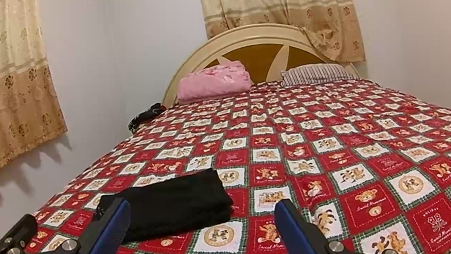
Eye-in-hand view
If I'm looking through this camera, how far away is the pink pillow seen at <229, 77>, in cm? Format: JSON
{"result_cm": 157.3}
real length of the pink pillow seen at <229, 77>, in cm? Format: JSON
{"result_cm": 56.2}
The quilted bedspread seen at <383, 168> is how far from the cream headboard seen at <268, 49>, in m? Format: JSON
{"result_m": 1.669}
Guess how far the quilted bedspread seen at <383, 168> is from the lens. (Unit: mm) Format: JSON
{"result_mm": 310}
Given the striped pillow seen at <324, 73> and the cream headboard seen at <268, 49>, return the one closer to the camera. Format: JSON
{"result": "striped pillow"}
